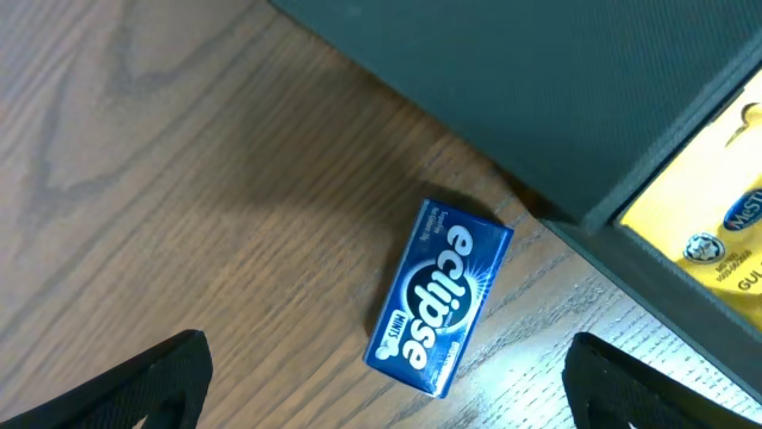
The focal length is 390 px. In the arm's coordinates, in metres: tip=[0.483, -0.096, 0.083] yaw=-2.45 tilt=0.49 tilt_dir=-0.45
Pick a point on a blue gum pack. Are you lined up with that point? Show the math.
Blue gum pack: pixel (437, 312)
Going straight down, the gripper lands at: (415, 294)
Error right in the picture ≈ 0.010 m
Error up in the picture ≈ -0.007 m
Picture right, in the arm's axes = (cos(yaw), sin(yaw)) = (cos(-2.45), sin(-2.45)) = (-0.770, -0.638)
Picture up, in the arm's axes = (-sin(yaw), cos(yaw)) = (0.638, -0.770)
Move = error right * picture right + error up * picture up = 0.010 * (-0.770, -0.638) + (-0.007) * (0.638, -0.770) = (-0.012, -0.001) m
Goal = tip + move = (0.483, -0.096) + (-0.012, -0.001) = (0.471, -0.097) m
Distance to move = sqrt((-0.012)^2 + (-0.001)^2) = 0.012 m
Lined up (within 0.02 m)? 0.012 < 0.02, so yes
